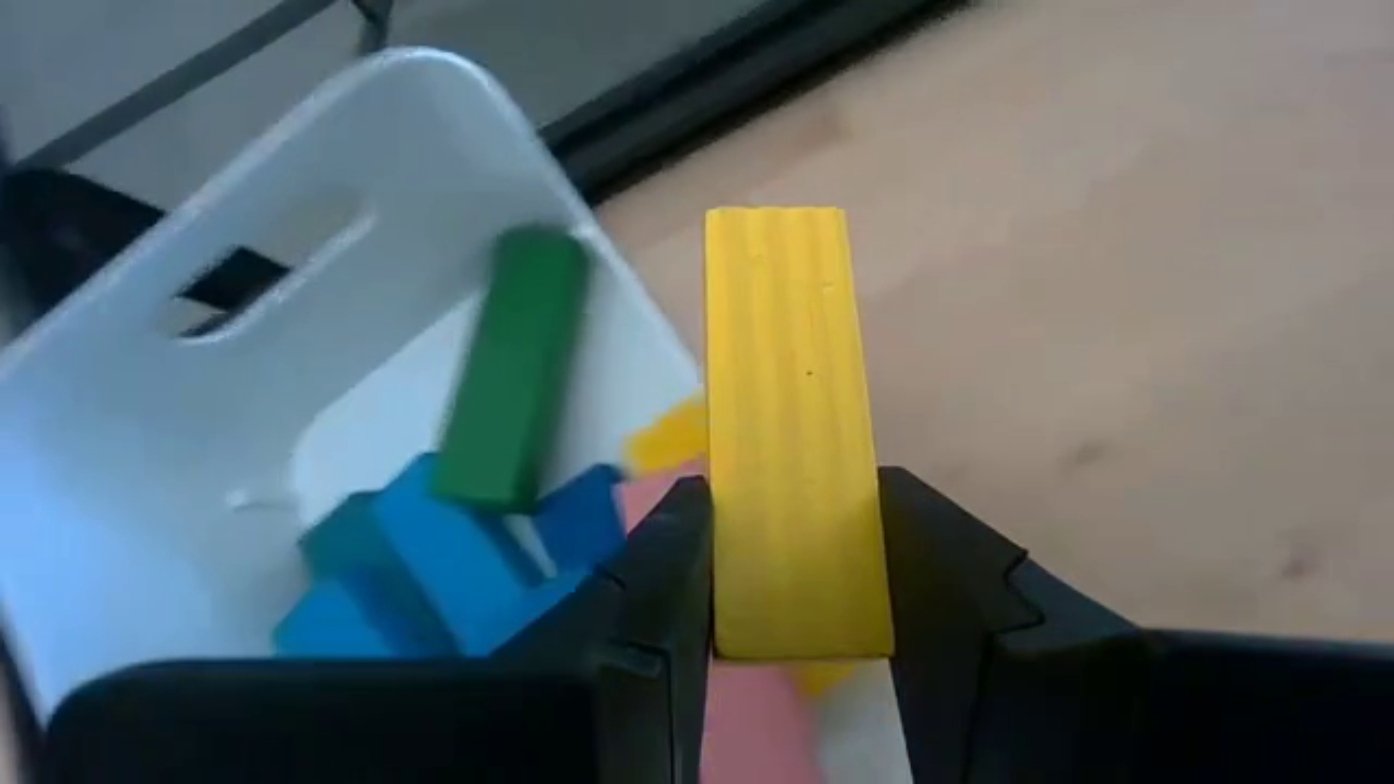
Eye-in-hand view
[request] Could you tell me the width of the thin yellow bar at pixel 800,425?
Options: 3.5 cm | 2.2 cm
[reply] 2.2 cm
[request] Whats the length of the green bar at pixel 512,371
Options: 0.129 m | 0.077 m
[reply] 0.077 m
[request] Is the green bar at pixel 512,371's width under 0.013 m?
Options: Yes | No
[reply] No
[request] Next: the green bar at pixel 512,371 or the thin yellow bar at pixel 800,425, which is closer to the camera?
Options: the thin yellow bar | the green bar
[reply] the thin yellow bar
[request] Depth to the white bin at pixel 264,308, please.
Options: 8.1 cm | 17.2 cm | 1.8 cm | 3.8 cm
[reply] 17.2 cm
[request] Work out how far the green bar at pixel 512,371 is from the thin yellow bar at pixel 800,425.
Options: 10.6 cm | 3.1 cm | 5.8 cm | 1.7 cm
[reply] 10.6 cm
